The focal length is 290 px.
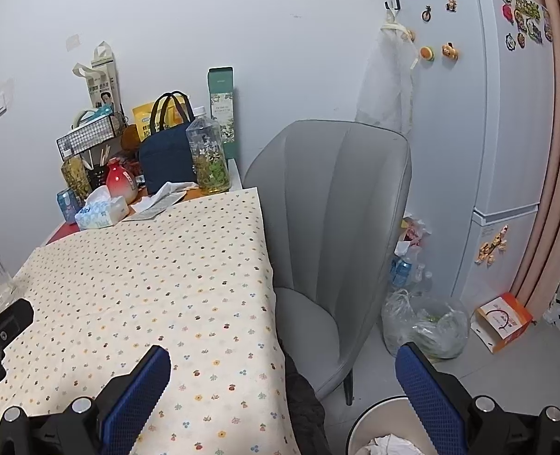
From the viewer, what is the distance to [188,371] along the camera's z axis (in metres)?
0.277

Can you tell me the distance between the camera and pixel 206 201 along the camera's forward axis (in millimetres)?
679

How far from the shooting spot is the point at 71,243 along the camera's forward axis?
0.617 m

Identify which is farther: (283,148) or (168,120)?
(168,120)

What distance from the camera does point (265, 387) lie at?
0.255m

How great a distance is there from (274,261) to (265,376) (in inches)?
21.26

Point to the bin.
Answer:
[403,451]

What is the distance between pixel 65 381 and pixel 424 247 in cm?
130.8

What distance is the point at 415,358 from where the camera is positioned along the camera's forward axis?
0.292ft

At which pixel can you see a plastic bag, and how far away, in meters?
(425,320), 0.935 meters

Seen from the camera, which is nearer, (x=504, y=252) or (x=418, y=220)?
(x=504, y=252)

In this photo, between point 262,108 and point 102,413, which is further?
point 262,108

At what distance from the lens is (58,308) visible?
39.2 centimetres

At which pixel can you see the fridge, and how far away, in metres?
(500,131), 0.640 metres

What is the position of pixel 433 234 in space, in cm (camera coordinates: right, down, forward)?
(64.7, 1.6, 108.2)

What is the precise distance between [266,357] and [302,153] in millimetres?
532

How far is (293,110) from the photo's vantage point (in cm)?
108.2

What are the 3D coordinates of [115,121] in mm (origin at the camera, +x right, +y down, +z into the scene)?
(-600, -411, 879)

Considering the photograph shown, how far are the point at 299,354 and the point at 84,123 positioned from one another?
3.509 feet

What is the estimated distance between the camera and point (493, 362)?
33.62 inches
